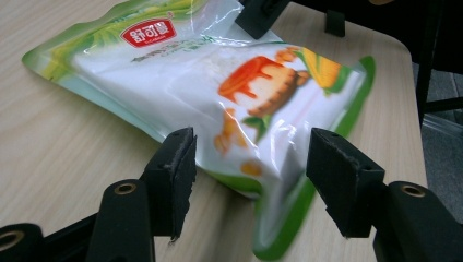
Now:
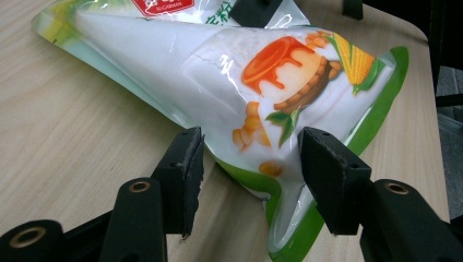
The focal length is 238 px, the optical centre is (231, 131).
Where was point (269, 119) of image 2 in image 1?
moved
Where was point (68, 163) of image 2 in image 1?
[54, 194]
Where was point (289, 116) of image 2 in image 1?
moved
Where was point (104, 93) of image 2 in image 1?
[91, 123]
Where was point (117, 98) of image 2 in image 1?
[103, 128]
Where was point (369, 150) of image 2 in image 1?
hidden
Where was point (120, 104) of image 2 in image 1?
[106, 133]
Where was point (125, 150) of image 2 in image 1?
[110, 178]
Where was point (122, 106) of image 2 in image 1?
[108, 135]
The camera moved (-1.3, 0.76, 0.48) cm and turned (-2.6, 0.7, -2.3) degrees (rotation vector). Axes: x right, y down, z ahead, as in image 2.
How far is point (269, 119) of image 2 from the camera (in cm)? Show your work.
Match in image 1: it moved, so can't triangulate
Depth ≈ 10.0 cm
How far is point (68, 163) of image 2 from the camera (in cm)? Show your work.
Match in image 1: (54, 194)
Lens distortion: small
Without the rotation = (54, 194) rotated by (2.6, -0.7, 2.3) degrees = (49, 176)
Parallax in x = 49 - 68 = -19 px
Pixels from centre = 49 - 231 = -182 px
Depth = (focal length * move right - pixels from centre * move ahead) / parallax = (238 * (-1.3) - (-182) * 0.48) / (-19) = (-309.4 - (-87.36)) / (-19) = -222.04 / (-19) = 11.7 cm
